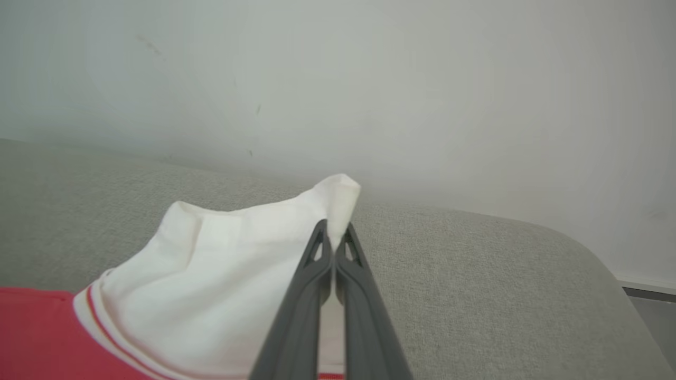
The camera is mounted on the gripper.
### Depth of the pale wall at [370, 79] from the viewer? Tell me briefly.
36.0 cm or so.

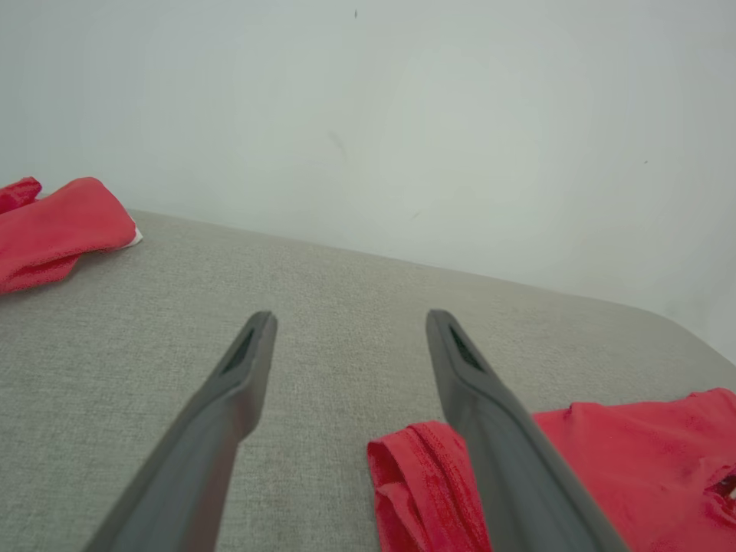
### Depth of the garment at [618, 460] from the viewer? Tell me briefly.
25.4 cm or so.

